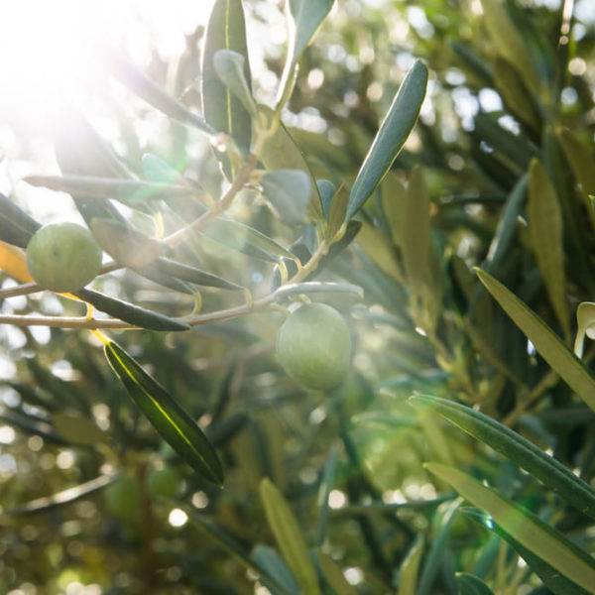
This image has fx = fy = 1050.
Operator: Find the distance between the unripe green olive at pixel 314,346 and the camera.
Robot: Around 260 mm.
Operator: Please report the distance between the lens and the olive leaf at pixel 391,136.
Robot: Roughly 266 mm from the viewpoint.
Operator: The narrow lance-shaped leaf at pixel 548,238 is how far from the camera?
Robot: It's roughly 350 mm from the lens.
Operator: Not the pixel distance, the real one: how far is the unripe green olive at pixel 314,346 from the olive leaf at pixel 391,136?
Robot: Around 57 mm, point to point.
